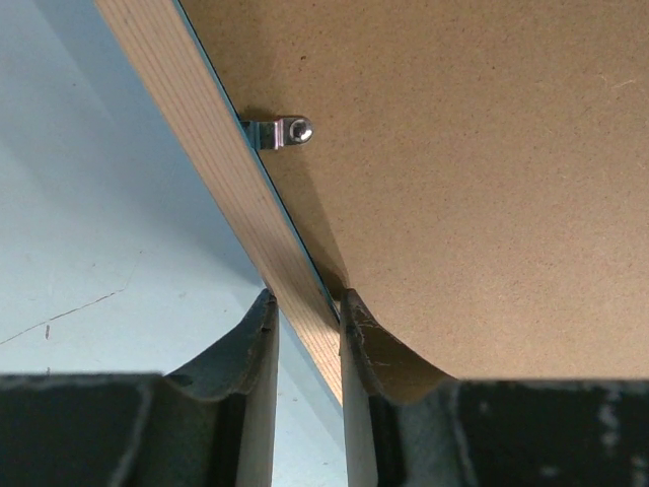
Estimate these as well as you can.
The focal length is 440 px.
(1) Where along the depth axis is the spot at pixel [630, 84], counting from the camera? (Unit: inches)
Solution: approximately 5.3 inches
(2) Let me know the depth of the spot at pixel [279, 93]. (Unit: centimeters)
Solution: approximately 12.0 centimeters
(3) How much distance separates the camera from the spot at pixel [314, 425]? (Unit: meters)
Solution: approximately 0.203 meters
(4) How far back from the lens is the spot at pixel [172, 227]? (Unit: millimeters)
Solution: approximately 137 millimeters
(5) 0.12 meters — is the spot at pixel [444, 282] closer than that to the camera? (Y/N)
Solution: N
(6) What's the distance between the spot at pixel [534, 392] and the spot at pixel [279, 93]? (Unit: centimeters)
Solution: approximately 10.5 centimeters
